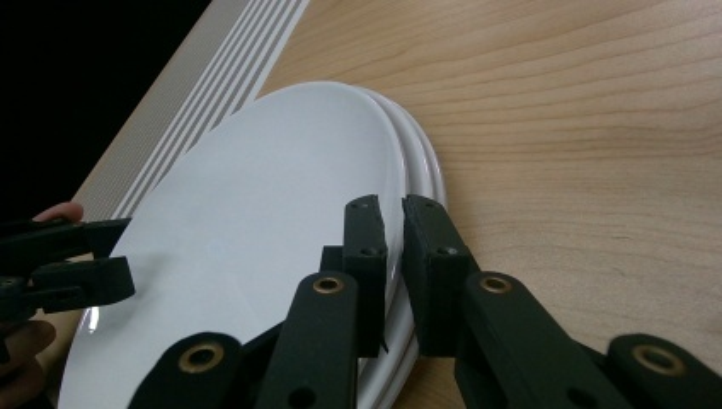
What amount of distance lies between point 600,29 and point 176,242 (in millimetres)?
240

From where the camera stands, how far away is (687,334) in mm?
89

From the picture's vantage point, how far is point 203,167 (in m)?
0.23

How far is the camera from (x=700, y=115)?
4.39 inches

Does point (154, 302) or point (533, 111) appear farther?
point (154, 302)

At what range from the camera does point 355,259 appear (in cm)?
7.4

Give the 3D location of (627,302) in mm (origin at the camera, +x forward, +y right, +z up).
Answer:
(98, 72, -26)

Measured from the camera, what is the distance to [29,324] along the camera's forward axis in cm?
21.7

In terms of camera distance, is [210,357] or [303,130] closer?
[210,357]

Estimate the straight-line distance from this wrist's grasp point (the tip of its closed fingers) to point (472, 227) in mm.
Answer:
40

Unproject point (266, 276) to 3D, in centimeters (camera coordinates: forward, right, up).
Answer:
(17.8, -4.5, -3.5)

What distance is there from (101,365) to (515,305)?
8.39 inches

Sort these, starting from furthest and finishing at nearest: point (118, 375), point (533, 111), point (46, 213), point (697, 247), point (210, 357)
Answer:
1. point (46, 213)
2. point (118, 375)
3. point (533, 111)
4. point (697, 247)
5. point (210, 357)

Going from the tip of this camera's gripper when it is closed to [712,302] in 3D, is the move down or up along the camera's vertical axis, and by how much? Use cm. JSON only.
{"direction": "down", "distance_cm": 1.7}

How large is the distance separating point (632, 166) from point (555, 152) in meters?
0.02

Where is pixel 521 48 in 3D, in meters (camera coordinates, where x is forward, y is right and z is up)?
(0.166, 0.073, 0.070)

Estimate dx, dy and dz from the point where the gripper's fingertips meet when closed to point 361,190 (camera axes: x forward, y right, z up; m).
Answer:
(0.047, -0.008, 0.013)

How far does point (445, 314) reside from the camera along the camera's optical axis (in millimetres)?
75

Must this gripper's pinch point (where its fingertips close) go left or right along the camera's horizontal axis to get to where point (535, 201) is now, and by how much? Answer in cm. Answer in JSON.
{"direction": "right", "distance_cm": 5.1}

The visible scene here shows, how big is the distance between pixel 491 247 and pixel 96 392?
0.20 metres

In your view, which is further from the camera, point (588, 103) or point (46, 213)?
point (46, 213)

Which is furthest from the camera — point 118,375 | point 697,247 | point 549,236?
point 118,375

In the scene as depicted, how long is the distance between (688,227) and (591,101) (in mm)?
56

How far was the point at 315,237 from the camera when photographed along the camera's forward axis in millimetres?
172

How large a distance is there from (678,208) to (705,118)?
0.03 m

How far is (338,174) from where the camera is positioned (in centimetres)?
17.3

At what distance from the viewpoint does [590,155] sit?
12.4 centimetres
